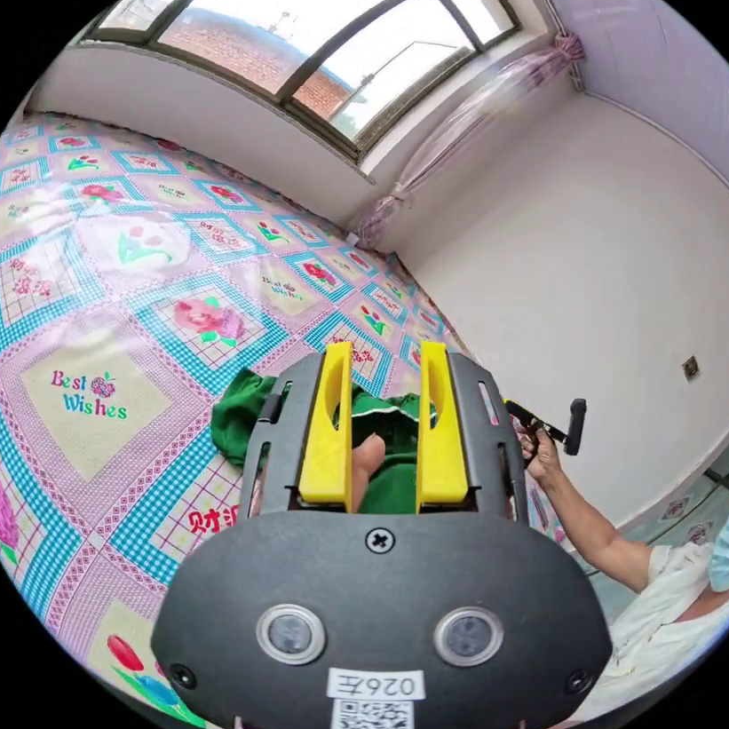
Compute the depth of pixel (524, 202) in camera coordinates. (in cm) Somewhere near 120.9cm.
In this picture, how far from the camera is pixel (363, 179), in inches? 50.1in or so.
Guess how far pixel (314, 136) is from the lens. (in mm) The camera is 951mm from pixel (314, 136).
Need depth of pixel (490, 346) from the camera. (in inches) Depth: 55.5in.
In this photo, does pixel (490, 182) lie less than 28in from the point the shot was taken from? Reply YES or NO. NO
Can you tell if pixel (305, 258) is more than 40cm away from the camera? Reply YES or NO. YES
